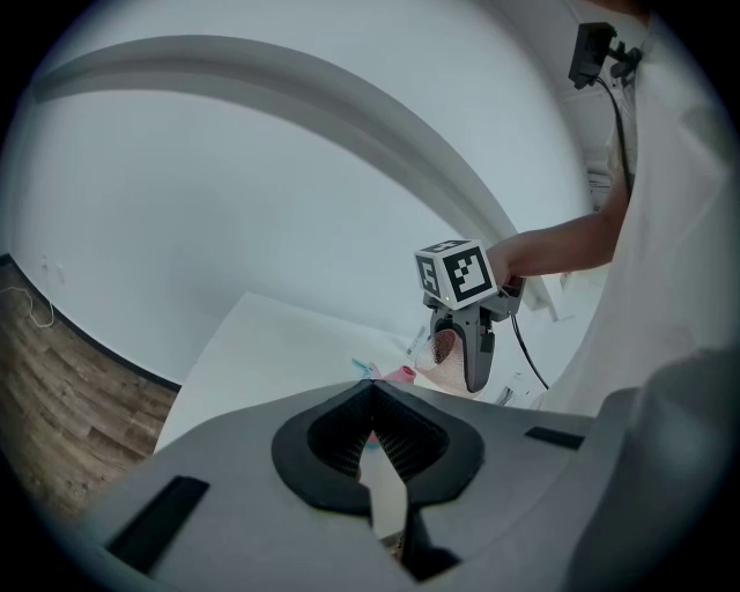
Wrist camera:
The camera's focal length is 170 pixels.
From the camera's point of view, is the surface at x=291, y=174 or the container seen at x=402, y=374 farther away? the surface at x=291, y=174
What is the true 3D distance from the cup seen at x=442, y=346 to the surface at x=383, y=281? Report lengths in mm. 475 mm
Depth to the cup seen at x=442, y=346, please. Report lengths in mm. 265 mm
